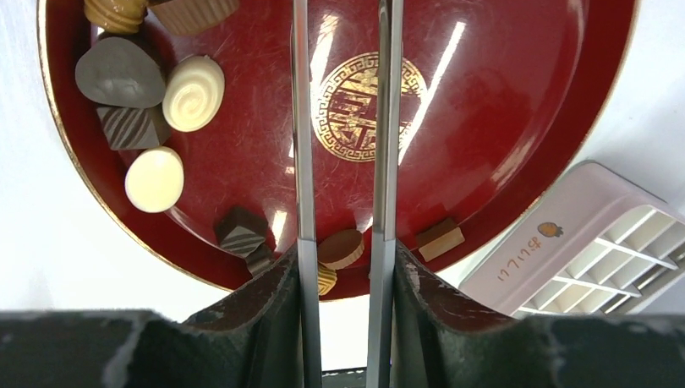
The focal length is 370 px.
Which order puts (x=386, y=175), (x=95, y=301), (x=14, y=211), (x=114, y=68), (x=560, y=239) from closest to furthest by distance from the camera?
(x=386, y=175) → (x=114, y=68) → (x=14, y=211) → (x=95, y=301) → (x=560, y=239)

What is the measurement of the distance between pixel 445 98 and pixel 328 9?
0.090m

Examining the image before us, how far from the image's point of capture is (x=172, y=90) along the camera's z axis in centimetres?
17.0

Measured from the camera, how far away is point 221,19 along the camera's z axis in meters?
0.152

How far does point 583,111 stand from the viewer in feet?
0.779

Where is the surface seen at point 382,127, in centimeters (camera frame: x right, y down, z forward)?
(1.3, -2.1, 11.5)

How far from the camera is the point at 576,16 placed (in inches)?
8.30

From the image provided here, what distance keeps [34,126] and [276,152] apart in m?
0.118

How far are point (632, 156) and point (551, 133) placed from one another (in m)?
0.116

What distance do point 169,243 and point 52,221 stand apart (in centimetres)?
6.6

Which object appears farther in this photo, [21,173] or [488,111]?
[488,111]

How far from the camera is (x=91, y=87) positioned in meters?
0.157

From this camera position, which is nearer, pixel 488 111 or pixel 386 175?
pixel 386 175

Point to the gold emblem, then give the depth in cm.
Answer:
[364,106], 21.5 cm

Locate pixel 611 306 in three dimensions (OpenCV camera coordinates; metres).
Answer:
(0.295, 0.123, 0.386)

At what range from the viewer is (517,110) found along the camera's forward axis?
0.799ft

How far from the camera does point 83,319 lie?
0.035 metres

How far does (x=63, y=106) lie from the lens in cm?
15.5
